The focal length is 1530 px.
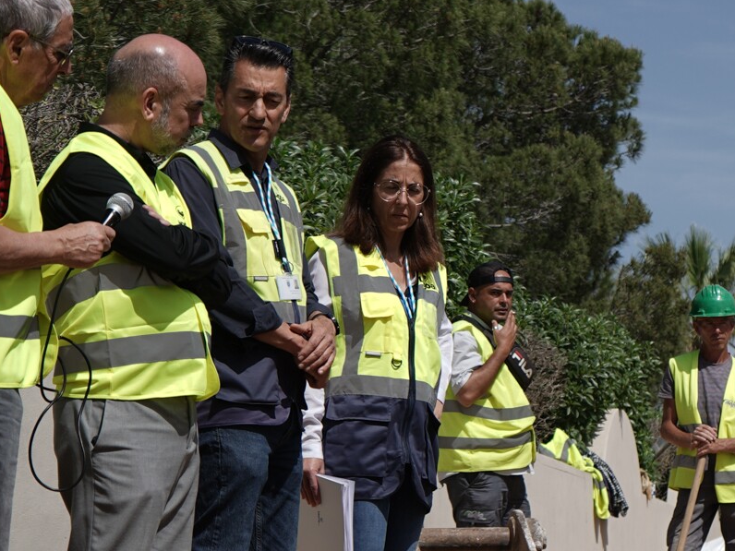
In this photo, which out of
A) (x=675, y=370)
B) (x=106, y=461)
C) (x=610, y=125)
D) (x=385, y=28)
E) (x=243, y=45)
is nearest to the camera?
(x=106, y=461)

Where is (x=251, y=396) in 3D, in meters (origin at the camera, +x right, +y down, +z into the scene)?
(-0.33, 0.35, 4.48)

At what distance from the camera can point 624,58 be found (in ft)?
100

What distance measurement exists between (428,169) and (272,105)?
82 cm

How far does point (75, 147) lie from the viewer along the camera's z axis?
170 inches

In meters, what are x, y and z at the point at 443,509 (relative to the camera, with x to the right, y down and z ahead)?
(0.52, 1.60, 10.47)

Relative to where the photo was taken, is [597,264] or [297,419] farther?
[597,264]

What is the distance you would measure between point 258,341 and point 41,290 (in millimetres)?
662

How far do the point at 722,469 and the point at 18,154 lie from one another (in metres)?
5.60

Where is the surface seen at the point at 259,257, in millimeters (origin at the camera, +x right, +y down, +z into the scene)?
(-319, -51, 4687)

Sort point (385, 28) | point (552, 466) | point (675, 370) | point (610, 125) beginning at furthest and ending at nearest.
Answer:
point (610, 125), point (385, 28), point (552, 466), point (675, 370)

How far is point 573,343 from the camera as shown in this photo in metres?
17.3

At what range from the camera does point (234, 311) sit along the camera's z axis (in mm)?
4421

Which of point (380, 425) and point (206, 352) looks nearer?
point (206, 352)

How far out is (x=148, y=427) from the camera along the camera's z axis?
4.08 metres

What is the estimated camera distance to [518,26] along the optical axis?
1156 inches

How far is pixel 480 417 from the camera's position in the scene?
327 inches

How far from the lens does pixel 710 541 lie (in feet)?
47.8

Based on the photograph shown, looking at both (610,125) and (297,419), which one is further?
(610,125)

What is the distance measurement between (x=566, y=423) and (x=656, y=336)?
11223mm

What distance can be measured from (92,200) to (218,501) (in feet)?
3.09

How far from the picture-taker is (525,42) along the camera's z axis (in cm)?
2972

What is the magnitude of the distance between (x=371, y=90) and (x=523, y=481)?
646 inches
